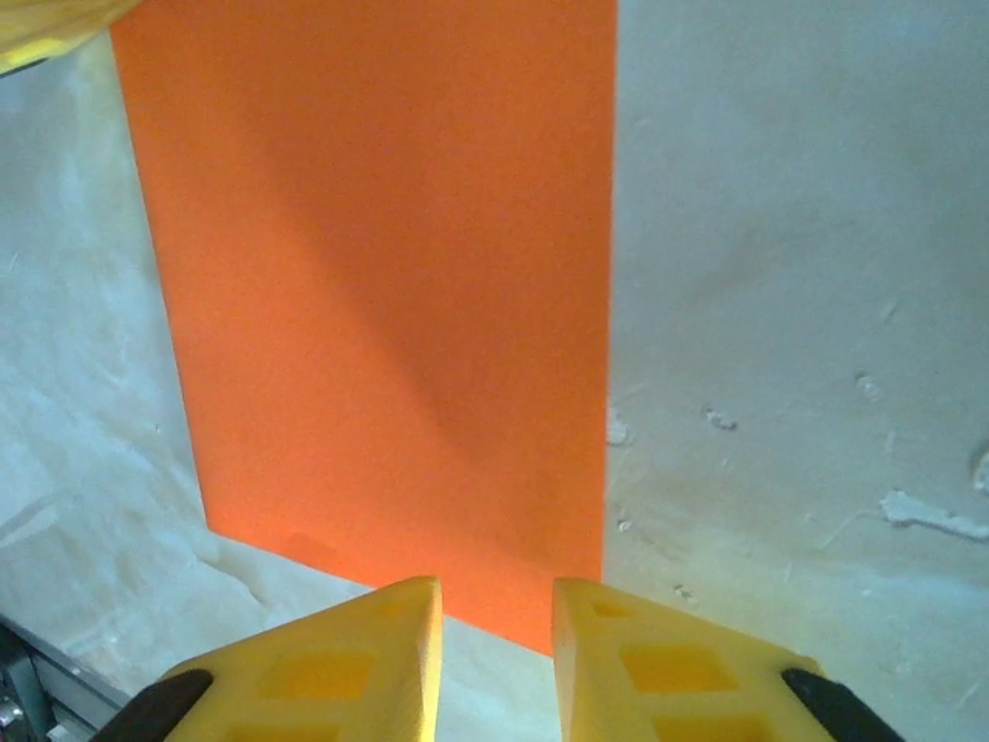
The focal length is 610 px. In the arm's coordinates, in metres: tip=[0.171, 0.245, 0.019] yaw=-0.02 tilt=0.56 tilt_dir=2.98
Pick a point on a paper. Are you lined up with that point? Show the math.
Paper: pixel (388, 296)
Spot straight below the gripper: (535, 564)
Offset right in the image ≈ -0.028 m
Offset up in the image ≈ 0.043 m
Image right, in the arm's axes = (cos(yaw), sin(yaw)) = (cos(-0.02), sin(-0.02)) = (1.000, -0.020)
Image up, in the arm's axes = (-sin(yaw), cos(yaw)) = (0.020, 1.000)
Move = offset right · image right + offset up · image up = -0.028 · (1.000, -0.020) + 0.043 · (0.020, 1.000) = (-0.027, 0.044) m
New position = tip + move = (0.171, 0.245) + (-0.027, 0.044) = (0.144, 0.289) m
Length of the move = √((-0.027)² + 0.044²) = 0.052 m
Lined up (within 0.02 m)? 0.052 ≥ 0.02, so no
